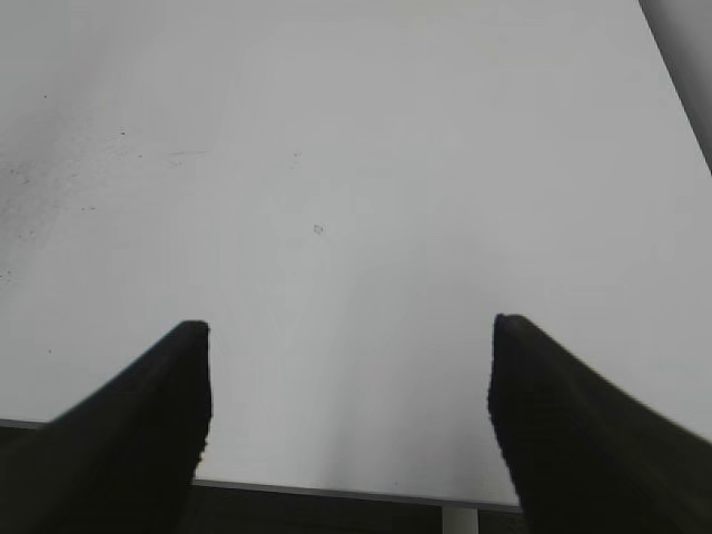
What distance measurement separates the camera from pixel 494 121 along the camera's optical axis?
49.2 centimetres

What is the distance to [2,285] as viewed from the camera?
39.0cm

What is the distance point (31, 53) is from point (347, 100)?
0.32 m

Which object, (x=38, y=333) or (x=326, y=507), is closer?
(x=326, y=507)

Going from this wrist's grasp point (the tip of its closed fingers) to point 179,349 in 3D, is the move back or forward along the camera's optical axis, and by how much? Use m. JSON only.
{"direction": "back", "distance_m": 0.020}

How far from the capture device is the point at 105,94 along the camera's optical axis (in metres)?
0.51

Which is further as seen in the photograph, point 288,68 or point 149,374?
point 288,68

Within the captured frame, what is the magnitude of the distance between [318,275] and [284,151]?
13.0 centimetres

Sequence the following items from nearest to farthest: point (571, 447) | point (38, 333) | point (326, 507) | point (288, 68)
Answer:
point (571, 447)
point (326, 507)
point (38, 333)
point (288, 68)

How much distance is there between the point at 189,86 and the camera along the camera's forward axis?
51.9cm

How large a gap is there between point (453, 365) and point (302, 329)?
0.338ft

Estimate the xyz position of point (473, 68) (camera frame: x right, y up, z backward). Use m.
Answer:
(0.112, 0.175, -0.537)

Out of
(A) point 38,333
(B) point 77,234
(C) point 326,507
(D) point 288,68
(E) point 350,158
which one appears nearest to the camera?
(C) point 326,507

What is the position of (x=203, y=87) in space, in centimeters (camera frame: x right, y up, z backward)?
(-14.7, 15.1, -51.8)

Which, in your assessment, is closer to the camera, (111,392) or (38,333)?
(111,392)

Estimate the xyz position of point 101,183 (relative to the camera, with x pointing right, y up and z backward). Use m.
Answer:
(-0.209, 0.052, -0.447)

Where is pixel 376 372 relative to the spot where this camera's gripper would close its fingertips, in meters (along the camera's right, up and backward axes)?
(0.013, -0.056, -0.232)

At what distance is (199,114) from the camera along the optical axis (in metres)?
0.50

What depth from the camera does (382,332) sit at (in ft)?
1.21

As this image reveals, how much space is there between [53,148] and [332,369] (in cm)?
31.5

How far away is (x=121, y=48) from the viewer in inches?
21.73

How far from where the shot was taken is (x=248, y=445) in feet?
1.07

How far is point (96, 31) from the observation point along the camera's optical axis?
0.57m

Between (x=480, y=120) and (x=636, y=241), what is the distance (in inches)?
6.63

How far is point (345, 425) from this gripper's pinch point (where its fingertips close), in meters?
0.23

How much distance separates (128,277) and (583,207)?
0.35 meters

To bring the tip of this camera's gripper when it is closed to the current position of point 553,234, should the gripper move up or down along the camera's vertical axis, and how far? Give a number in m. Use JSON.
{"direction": "up", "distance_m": 0.035}
